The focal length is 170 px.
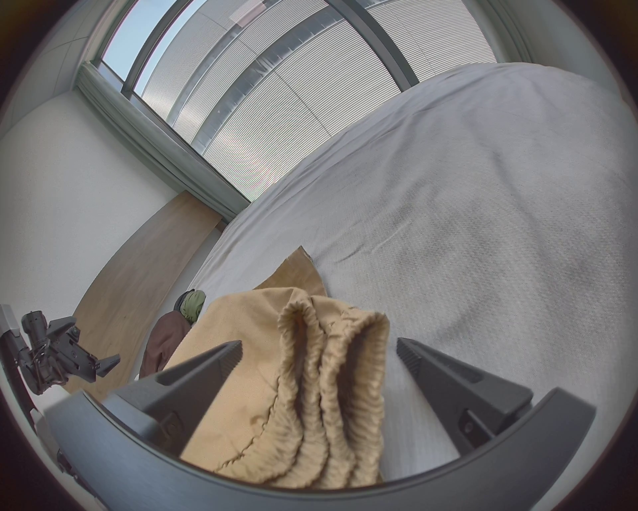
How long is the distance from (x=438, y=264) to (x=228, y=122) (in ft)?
4.567

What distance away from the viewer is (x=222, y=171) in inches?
45.17

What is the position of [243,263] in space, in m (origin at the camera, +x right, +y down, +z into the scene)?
(-0.173, 0.018, 0.378)

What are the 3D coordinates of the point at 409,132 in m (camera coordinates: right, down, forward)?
(0.160, -0.216, 0.243)

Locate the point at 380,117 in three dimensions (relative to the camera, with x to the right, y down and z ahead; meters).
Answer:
(0.207, -0.456, 0.457)

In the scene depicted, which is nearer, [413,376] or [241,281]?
[413,376]

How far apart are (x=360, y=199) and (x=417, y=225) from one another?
10.0 cm

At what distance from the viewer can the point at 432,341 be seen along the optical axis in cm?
7.5

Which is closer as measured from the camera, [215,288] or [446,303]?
[446,303]

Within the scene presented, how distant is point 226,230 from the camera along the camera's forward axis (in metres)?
1.109

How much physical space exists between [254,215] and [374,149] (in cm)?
57.0

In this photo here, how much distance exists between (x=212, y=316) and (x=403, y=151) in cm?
33.3

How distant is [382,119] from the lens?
426 millimetres

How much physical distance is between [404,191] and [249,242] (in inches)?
16.00

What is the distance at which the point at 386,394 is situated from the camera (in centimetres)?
7.3

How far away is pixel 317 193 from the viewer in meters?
0.332

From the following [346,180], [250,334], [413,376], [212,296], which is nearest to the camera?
[413,376]

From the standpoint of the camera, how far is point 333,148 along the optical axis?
22.35 inches

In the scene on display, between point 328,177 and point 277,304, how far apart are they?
0.307m

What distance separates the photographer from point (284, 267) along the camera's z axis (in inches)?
7.11

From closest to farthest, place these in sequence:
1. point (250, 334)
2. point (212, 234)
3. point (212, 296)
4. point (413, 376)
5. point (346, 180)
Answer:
point (413, 376), point (250, 334), point (346, 180), point (212, 296), point (212, 234)

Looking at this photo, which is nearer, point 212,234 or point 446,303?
point 446,303

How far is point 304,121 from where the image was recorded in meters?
0.921
